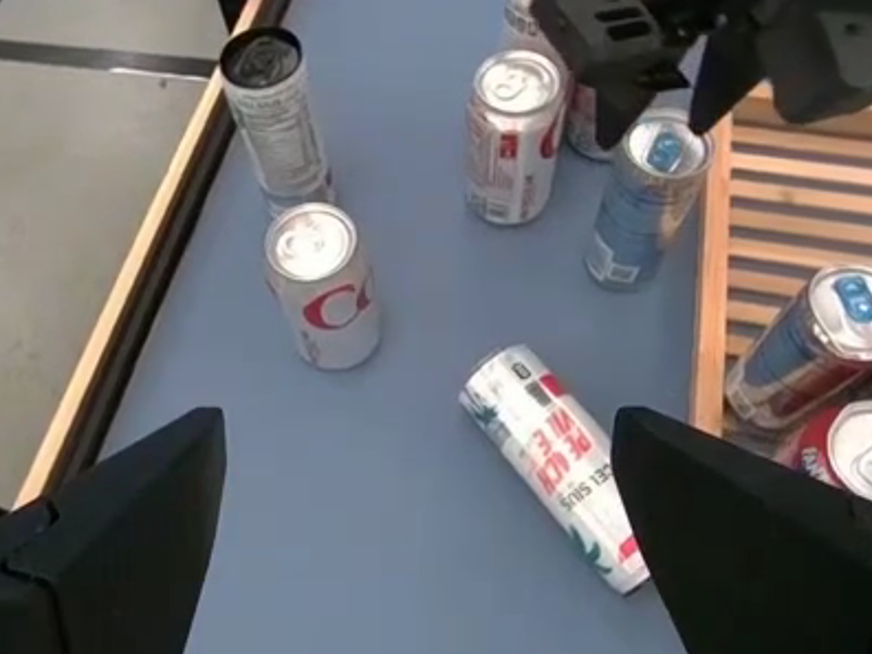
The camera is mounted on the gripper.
Operator: Scanning the image column by column from right to left, which do you reach first, the white can near <318, 267> or the blue-topped can near <661, 153>?
Robot: the blue-topped can
Operator: Suppose the planner flips the frame vertically. Which side, left or right, holds the blue-topped can near <661, 153>?
Robot: right
